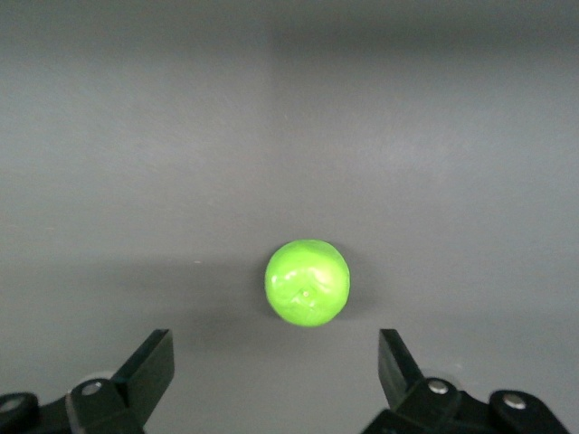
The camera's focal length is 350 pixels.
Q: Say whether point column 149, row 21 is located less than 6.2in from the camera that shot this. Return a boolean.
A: False
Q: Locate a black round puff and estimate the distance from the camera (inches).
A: No black round puff visible
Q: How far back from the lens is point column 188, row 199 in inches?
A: 14.0in
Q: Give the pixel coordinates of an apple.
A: column 308, row 283
